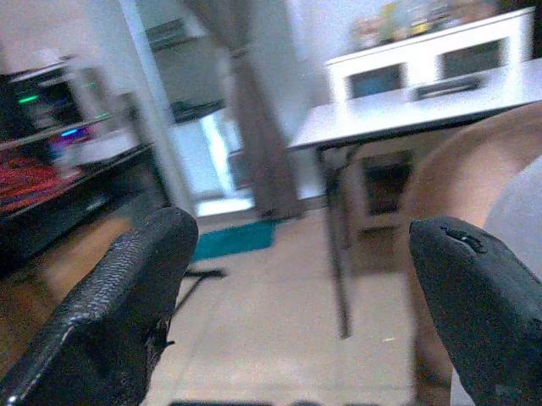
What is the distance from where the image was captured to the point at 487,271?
0.069 m

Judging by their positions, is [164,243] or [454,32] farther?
[454,32]

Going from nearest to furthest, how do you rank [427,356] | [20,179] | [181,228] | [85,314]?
[85,314] < [181,228] < [427,356] < [20,179]

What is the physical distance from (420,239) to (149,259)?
65 mm

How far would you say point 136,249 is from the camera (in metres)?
0.071

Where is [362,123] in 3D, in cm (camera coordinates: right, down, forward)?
(22.9, -21.3, 91.1)

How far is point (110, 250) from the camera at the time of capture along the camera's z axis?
0.235 feet

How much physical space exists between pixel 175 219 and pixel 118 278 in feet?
0.083

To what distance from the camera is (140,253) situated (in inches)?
2.78

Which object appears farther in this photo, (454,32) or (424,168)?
(454,32)

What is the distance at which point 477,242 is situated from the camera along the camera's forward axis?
73 millimetres

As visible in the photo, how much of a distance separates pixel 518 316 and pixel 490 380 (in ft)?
0.053

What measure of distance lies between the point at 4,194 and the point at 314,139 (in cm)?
85.4

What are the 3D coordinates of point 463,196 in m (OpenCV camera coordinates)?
(0.310, -0.013, 0.570)

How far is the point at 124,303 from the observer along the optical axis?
63 millimetres

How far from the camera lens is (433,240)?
0.082 meters

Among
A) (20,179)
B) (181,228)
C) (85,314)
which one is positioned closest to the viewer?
(85,314)

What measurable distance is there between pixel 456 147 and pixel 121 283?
2.340ft

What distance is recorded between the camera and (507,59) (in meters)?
1.173

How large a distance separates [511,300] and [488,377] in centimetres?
1.8

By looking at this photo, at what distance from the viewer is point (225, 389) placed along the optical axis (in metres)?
1.023

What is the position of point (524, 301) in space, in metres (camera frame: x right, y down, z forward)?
(0.043, 0.017, 0.060)

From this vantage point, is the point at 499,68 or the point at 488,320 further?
the point at 499,68
